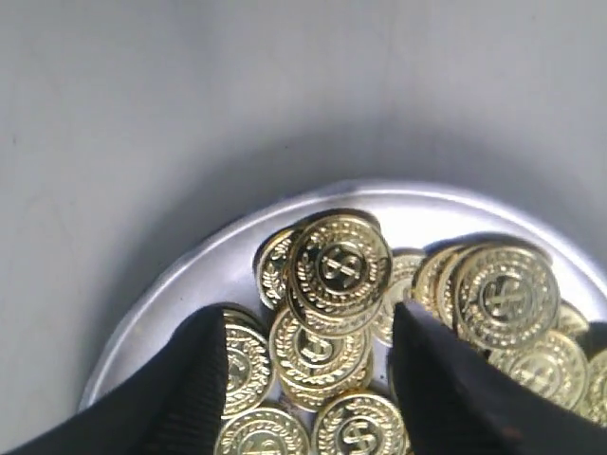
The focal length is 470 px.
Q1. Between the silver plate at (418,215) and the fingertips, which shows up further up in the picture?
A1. In the picture, the silver plate at (418,215) appears further up.

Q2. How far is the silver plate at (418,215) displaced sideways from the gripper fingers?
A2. My estimate is 3.8 cm right.

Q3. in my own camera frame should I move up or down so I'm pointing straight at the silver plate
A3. The gripper should go up.

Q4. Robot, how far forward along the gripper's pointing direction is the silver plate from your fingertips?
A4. Approximately 4.5 cm.

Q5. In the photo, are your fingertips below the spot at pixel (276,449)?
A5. No.

